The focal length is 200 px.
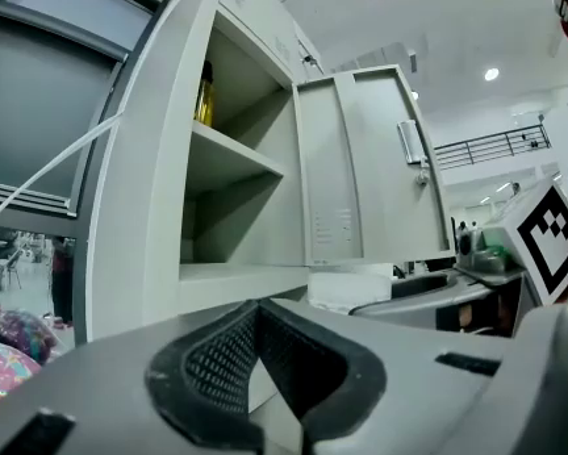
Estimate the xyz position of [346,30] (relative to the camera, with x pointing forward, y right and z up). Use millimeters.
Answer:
(1334, 670, 1811)

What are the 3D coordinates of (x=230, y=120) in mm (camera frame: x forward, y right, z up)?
(561, -165, 344)

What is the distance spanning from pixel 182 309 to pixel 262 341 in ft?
0.298

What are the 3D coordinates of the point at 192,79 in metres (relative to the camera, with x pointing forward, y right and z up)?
(0.171, -0.099, 0.167)

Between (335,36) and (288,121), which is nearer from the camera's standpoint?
(288,121)

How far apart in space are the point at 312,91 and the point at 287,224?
32.4 cm

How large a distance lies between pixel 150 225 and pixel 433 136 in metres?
7.661

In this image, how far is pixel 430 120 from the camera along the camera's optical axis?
192.16 inches

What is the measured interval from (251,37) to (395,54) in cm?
509.5

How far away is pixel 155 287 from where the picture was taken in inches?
5.38

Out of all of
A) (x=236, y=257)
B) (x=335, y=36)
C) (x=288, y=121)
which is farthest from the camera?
(x=335, y=36)

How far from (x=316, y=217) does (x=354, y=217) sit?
7.0 centimetres

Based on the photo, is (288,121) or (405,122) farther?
(288,121)

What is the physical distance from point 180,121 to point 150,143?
40mm

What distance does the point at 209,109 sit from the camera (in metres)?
0.314

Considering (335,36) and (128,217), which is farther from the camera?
(335,36)

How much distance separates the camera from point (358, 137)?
364 mm

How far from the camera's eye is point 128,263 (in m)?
0.158

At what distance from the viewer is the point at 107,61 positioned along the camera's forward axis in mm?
524

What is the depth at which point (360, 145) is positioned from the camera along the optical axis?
361 millimetres

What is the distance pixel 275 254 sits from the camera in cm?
42.2

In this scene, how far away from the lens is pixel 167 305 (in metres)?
0.144

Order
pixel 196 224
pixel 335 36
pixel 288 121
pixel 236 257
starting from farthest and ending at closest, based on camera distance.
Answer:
pixel 335 36 → pixel 196 224 → pixel 236 257 → pixel 288 121
